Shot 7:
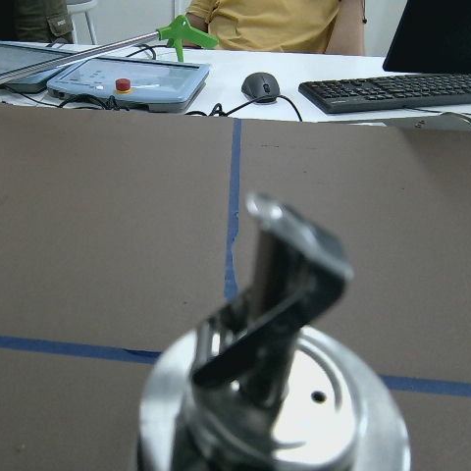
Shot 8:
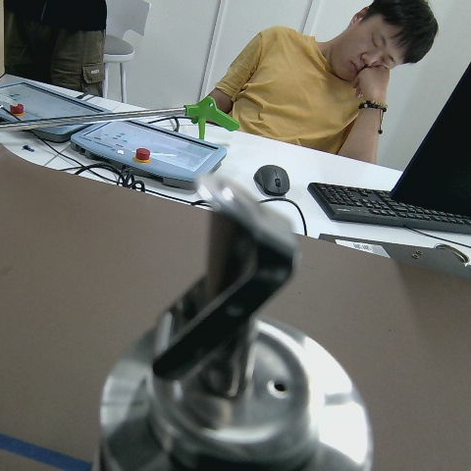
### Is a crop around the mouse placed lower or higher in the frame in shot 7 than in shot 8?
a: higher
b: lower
a

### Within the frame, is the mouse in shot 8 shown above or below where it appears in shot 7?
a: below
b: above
a

